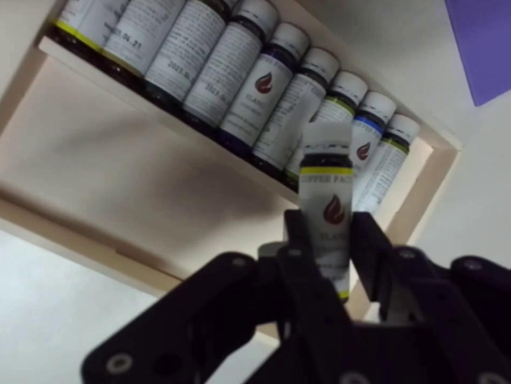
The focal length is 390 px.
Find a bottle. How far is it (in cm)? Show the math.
Location: (270, 76)
Endpoints: (229, 149), (297, 27)
Size in pixels = √((297 − 229)² + (149 − 27)²) = 140 px
Real size ≈ 8.0 cm
Distance from the camera = focal length × real size / size in pixels = 390 × 8.0 / 140 = 22.3 cm
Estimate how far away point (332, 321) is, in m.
0.09
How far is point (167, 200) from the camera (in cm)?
23.9
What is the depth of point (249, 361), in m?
0.29
